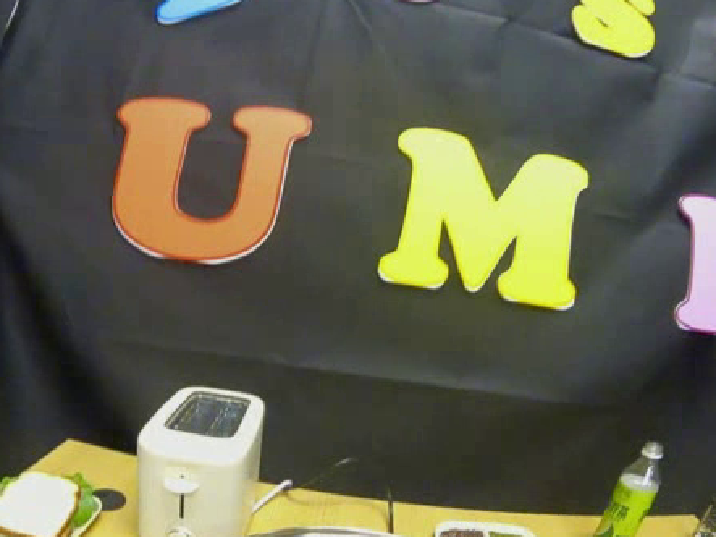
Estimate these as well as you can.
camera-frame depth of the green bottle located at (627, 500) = 529 mm
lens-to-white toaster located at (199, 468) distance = 453 mm
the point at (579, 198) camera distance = 801 mm
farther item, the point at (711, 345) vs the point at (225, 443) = The point at (711, 345)
